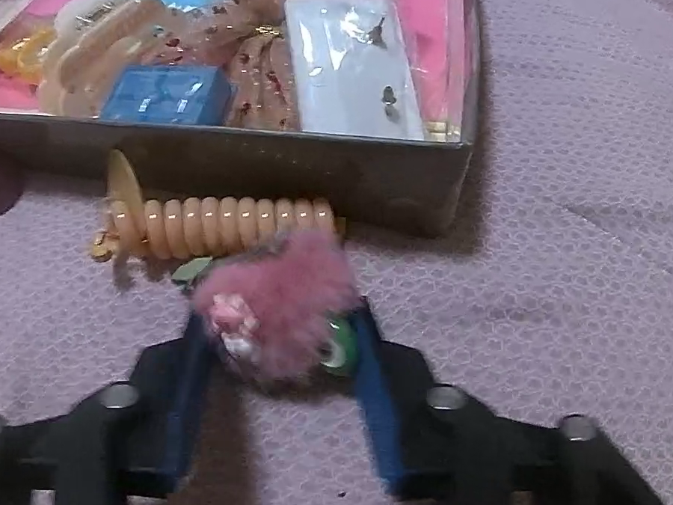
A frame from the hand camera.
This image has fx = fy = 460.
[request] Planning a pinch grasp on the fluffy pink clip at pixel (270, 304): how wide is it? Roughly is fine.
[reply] Edge to edge, the fluffy pink clip at pixel (270, 304) spans 3 cm.
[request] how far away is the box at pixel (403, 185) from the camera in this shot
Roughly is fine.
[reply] The box at pixel (403, 185) appears at a camera distance of 12 cm.
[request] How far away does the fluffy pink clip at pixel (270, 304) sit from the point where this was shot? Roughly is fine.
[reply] The estimated depth of the fluffy pink clip at pixel (270, 304) from the camera is 10 cm.
